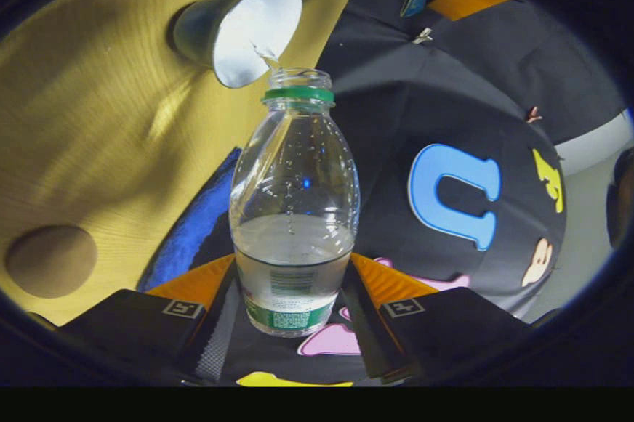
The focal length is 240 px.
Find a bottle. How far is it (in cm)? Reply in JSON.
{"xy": [294, 207], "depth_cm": 9.7}
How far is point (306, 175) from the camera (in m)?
0.097
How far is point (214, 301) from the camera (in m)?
0.091
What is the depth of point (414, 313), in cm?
6.7
